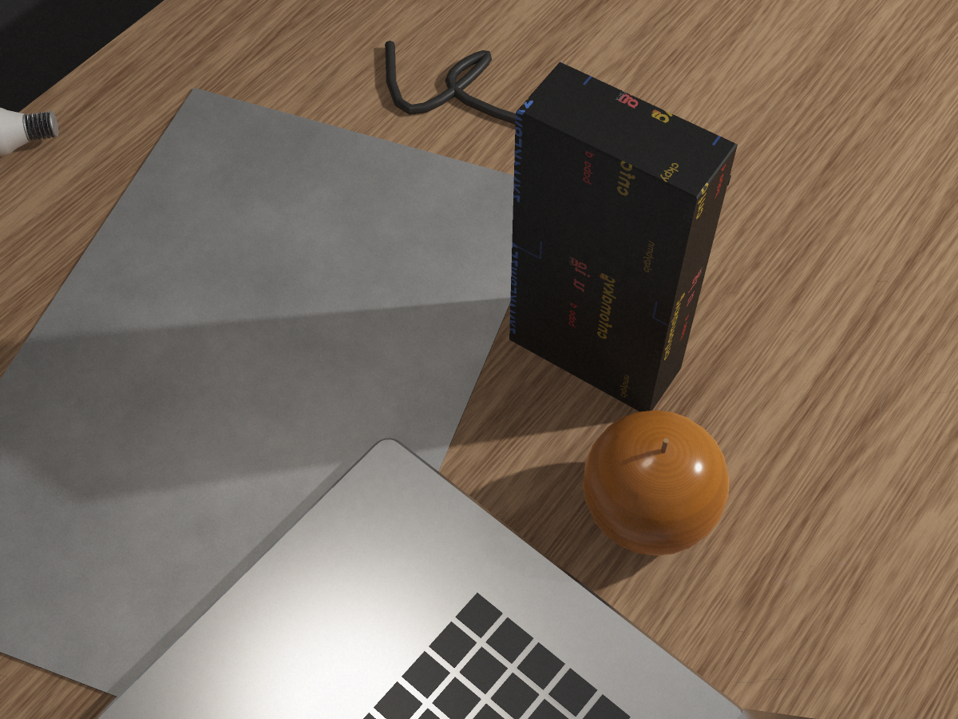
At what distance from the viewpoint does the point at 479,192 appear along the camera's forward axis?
29.21 inches

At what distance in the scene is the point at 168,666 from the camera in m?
0.575

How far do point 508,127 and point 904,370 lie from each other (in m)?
0.280

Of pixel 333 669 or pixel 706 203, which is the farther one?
pixel 333 669

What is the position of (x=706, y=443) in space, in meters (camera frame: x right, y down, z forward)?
(0.108, 0.040, 0.585)

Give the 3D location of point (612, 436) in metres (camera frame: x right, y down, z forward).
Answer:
(0.064, 0.037, 0.590)

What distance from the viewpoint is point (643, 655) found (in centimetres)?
57.7

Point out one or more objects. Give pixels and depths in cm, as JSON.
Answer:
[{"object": "box", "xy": [611, 232], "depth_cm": 55.8}]

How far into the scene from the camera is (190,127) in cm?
77.1

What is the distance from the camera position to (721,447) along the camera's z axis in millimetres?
650

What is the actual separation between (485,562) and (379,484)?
2.69 inches

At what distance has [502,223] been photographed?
0.729 m

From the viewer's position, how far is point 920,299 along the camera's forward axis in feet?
2.297

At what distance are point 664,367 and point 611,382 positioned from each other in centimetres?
3.6

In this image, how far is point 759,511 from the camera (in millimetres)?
631

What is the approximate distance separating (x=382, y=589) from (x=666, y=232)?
0.219 meters

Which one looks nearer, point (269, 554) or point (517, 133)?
point (517, 133)

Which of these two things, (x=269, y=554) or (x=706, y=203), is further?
(x=269, y=554)
